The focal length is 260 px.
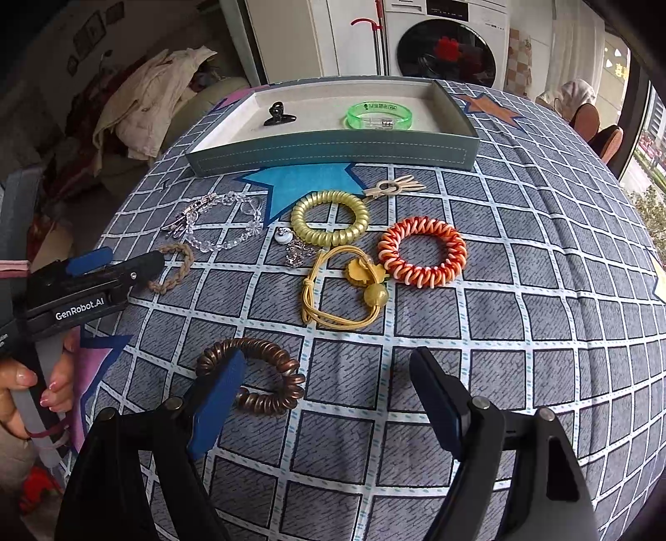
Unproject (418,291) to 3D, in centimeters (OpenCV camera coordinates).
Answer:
(5.4, 0.4, 14.3)

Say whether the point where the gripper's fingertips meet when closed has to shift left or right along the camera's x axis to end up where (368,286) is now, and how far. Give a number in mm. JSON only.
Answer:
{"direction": "right", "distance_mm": 23}

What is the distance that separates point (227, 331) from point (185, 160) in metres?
0.297

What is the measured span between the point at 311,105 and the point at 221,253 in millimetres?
278

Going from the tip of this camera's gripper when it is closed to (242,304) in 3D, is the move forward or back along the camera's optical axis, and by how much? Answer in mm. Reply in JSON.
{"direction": "forward", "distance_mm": 28}

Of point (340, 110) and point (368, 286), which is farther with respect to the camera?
point (340, 110)

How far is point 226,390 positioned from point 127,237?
26.3 centimetres

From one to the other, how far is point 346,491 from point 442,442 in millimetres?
60

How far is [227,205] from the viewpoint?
21.3 centimetres

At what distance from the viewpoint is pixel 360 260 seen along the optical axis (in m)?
0.152

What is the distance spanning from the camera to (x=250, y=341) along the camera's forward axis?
0.133 m

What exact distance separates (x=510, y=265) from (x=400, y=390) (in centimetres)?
11.2

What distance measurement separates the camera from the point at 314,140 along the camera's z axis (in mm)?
199

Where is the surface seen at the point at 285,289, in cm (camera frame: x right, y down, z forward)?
(-2.5, 0.3, 15.7)

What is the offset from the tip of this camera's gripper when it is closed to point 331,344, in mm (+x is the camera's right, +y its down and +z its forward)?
(2, -4, 7)

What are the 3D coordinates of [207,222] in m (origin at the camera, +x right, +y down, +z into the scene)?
(-0.105, -0.054, 0.205)

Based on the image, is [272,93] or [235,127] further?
[272,93]

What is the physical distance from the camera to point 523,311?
0.406 ft

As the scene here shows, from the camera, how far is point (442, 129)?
0.777 ft

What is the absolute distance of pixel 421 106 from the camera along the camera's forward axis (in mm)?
278

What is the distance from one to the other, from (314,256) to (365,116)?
22.1 centimetres

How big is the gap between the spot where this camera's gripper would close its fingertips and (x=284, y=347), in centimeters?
2.6

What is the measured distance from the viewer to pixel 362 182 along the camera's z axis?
201 mm

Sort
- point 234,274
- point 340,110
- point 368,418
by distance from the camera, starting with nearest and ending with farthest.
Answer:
point 368,418 < point 234,274 < point 340,110

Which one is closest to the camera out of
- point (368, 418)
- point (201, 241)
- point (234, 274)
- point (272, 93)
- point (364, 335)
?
point (368, 418)

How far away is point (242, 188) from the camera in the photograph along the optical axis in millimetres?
223
